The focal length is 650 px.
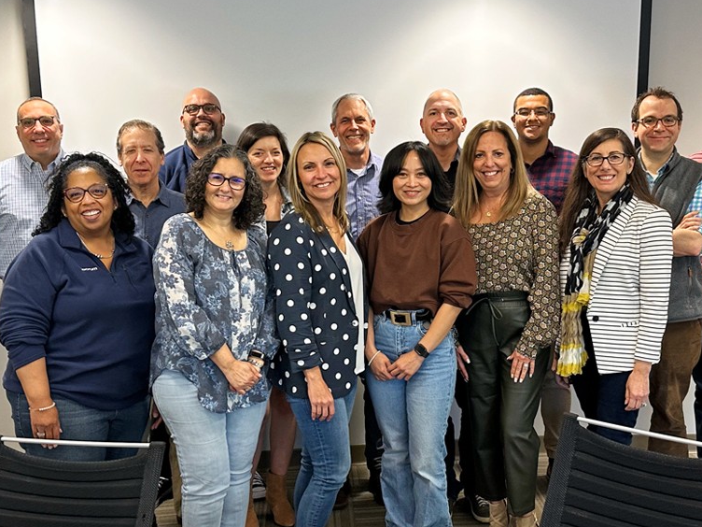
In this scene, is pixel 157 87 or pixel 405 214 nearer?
pixel 405 214

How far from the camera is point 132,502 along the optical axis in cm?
147

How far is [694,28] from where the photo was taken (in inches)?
136

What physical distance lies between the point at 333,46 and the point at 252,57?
1.32ft

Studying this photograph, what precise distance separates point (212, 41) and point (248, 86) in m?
0.27

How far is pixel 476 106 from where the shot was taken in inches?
130

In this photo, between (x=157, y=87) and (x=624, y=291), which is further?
(x=157, y=87)

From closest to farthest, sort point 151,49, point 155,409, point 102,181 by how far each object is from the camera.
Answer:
point 102,181, point 155,409, point 151,49

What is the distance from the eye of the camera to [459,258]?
2.20 m

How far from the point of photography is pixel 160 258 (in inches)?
74.6

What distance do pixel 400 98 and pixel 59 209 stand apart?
72.8 inches

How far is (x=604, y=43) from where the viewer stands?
3347 millimetres

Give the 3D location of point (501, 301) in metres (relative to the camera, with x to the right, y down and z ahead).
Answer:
(0.53, 0.13, 2.34)

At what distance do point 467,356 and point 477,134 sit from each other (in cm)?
81

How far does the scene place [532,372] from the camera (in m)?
2.35

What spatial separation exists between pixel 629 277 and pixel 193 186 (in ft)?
4.86

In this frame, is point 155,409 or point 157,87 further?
point 157,87

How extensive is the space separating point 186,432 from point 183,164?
4.94ft

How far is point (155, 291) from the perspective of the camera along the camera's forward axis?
203cm

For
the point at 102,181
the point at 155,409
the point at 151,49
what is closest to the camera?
the point at 102,181

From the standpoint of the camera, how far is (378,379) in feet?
7.46

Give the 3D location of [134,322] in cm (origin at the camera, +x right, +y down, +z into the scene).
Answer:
(-67, 18, 197)

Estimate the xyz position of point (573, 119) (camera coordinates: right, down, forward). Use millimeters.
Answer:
(1131, -735, 3388)
